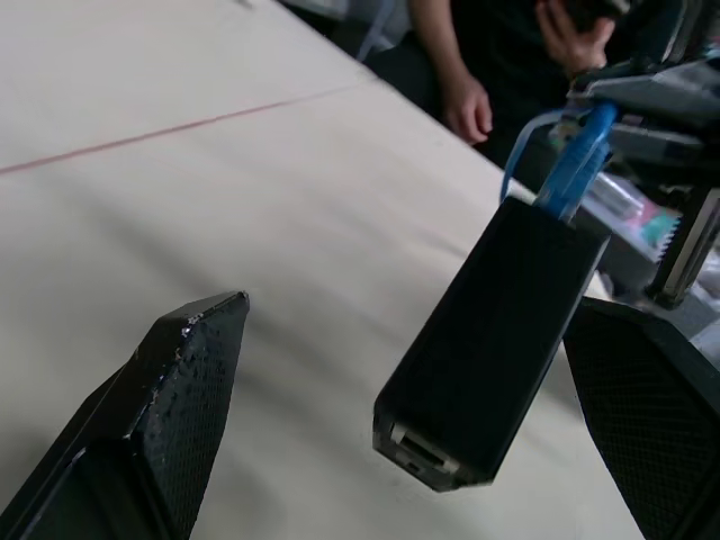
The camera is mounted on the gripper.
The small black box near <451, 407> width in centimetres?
Best guess: 2.3 cm.
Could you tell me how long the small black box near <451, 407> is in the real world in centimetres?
5.9 cm end to end.
